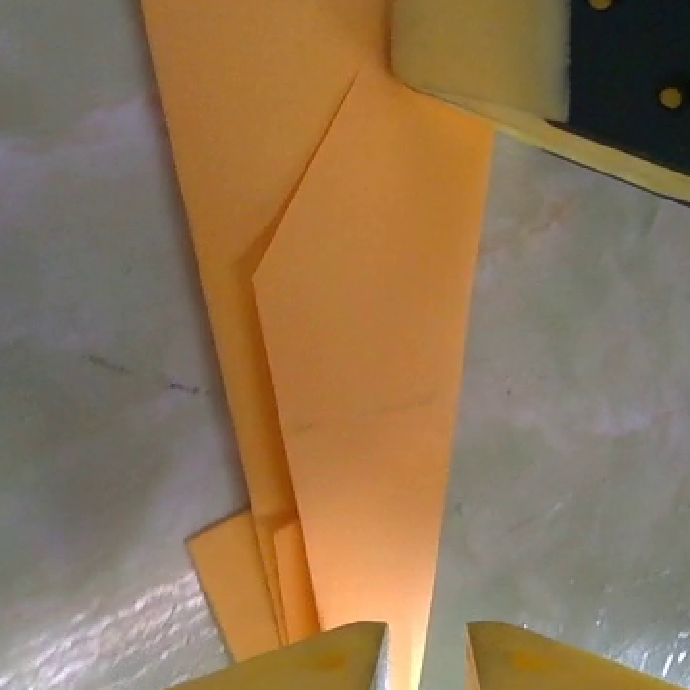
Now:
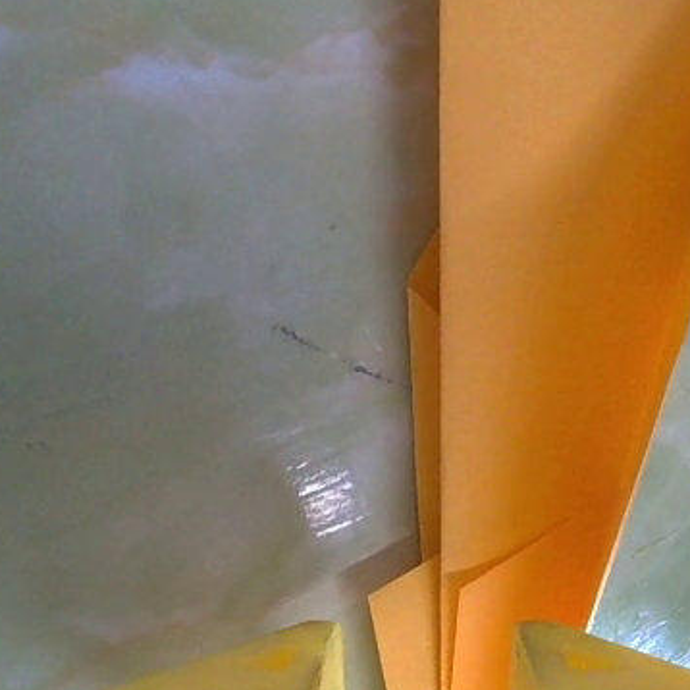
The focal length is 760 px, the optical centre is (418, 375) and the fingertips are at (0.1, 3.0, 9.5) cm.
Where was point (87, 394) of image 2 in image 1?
out of view
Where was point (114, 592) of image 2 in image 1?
out of view
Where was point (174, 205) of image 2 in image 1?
out of view
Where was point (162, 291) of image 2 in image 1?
out of view
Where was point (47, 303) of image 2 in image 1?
out of view
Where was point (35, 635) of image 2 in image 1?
out of view
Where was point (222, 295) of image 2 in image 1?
[29, 335]
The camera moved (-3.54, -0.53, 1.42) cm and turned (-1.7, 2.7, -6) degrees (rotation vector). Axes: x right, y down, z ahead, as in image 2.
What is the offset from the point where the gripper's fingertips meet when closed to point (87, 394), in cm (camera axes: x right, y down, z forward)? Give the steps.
In image 1: out of view, so can't triangulate
Depth by eye ≈ 8.0 cm
Right of the camera = (x − centre x) × depth ÷ focal length = (87 − 418) × 8.0 ÷ 760 = -3.5 cm
Down from the camera = (y − centre y) × depth ÷ focal length = (394 − 375) × 8.0 ÷ 760 = 0.2 cm
From the fingertips = (right, down, depth) − fingertips = (-3.5, 0.2, 8.0) − (0.1, 3.0, 9.5) = (-3.6, -2.8, -1.5) cm
Would the fingertips close on that exact spot? no
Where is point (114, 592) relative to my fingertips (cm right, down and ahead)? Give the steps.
In image 1: out of view, so can't triangulate
Depth by eye ≈ 8.6 cm
Right of the camera = (x − centre x) × depth ÷ focal length = (114 − 418) × 8.6 ÷ 760 = -3.4 cm
Down from the camera = (y − centre y) × depth ÷ focal length = (592 − 375) × 8.6 ÷ 760 = 2.5 cm
From the fingertips = (right, down, depth) − fingertips = (-3.4, 2.5, 8.6) − (0.1, 3.0, 9.5) = (-3.5, -0.5, -0.9) cm
Would the fingertips close on that exact spot? maybe
